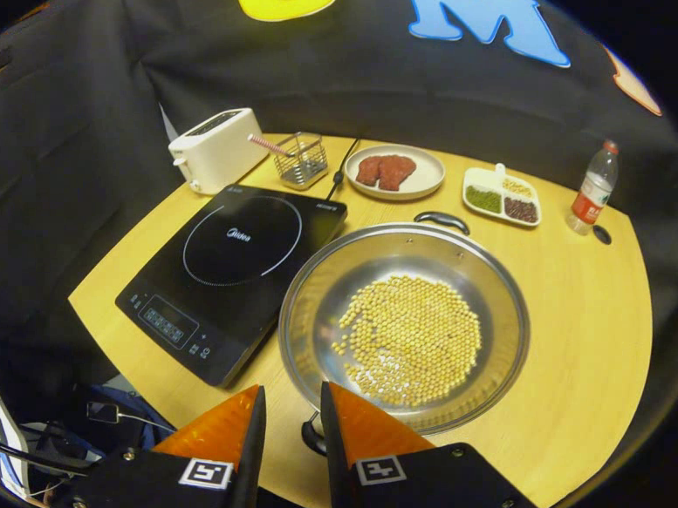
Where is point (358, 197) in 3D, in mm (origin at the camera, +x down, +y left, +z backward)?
(-127, -40, -544)

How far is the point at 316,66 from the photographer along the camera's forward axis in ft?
1.78

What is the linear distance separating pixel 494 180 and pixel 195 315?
62.5 centimetres

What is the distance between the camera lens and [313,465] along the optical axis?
22.5 cm

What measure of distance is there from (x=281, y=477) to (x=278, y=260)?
0.32 meters

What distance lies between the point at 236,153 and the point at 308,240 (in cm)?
34.4

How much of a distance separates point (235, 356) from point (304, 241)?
198 mm

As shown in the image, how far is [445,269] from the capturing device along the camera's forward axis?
14.20 inches

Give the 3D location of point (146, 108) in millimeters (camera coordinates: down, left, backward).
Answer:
(-508, 531, -570)

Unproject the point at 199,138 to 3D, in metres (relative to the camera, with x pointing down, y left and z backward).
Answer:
(-0.274, 0.268, -0.470)

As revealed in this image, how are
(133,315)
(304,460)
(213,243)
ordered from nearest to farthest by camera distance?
(304,460), (133,315), (213,243)

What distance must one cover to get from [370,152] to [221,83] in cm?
47.8

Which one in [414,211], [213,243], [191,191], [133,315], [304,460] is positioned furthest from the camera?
[191,191]

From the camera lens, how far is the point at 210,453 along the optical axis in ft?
0.21

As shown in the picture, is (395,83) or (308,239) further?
(395,83)

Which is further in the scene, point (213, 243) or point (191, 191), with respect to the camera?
point (191, 191)

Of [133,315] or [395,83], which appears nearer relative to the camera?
[133,315]

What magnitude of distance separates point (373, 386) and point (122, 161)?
99.5 cm

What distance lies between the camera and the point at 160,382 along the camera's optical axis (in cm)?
28.6

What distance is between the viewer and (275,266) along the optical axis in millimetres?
363

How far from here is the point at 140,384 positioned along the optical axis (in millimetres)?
280

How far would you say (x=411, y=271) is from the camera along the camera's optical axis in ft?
1.22

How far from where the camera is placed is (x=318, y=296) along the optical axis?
1.087 ft
